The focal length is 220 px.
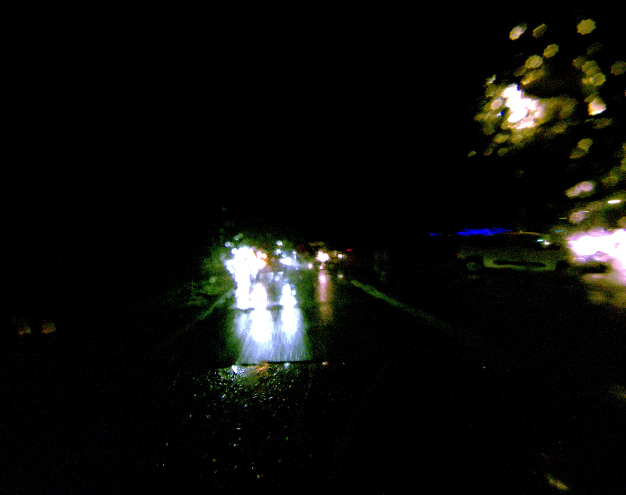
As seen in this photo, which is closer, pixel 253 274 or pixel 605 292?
pixel 605 292

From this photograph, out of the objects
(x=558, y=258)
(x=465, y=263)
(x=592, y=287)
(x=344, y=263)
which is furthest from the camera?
(x=344, y=263)

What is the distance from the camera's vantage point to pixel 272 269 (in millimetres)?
11726

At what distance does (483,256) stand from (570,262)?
259 centimetres

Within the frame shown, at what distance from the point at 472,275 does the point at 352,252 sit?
2779cm

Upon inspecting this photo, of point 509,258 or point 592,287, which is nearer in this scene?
point 592,287

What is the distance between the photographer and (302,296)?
7.33 m

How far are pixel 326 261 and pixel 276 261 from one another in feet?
16.3

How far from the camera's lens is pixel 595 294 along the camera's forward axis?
20.6 feet

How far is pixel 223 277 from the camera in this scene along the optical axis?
40.6ft

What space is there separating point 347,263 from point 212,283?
451 inches

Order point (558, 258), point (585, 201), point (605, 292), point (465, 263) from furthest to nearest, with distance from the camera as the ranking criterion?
point (585, 201)
point (465, 263)
point (558, 258)
point (605, 292)

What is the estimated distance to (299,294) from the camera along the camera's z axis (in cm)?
776

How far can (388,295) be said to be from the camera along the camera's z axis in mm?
6733

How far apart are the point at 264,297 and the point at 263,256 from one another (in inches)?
180

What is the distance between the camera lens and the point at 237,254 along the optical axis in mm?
24421

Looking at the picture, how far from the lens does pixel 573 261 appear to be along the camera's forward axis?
27.7 ft

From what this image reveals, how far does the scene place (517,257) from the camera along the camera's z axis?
358 inches

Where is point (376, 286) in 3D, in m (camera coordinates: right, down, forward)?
(2.28, 1.35, 8.10)

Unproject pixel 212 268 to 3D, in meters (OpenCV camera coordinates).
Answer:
(-7.88, 1.45, 17.10)

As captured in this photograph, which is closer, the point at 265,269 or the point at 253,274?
the point at 265,269

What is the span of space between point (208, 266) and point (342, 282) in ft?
41.8

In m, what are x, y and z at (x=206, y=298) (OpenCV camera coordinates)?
(-3.47, 1.57, 7.06)
